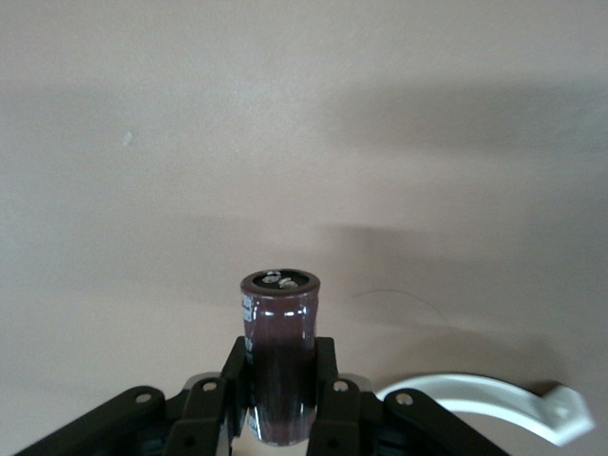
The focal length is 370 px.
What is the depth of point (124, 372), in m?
0.296
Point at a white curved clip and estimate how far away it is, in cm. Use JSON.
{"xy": [484, 404], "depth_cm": 21.2}
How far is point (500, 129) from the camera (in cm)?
19.0
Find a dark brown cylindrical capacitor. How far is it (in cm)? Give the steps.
Location: (278, 356)
Endpoints: (247, 357), (315, 357)
Size in pixels = 315 - 247 = 68 px
Real size: about 2.5 cm
Depth = focal length * real size / size in pixels = 370 * 2.5 / 68 = 13.6 cm
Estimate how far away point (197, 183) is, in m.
0.234
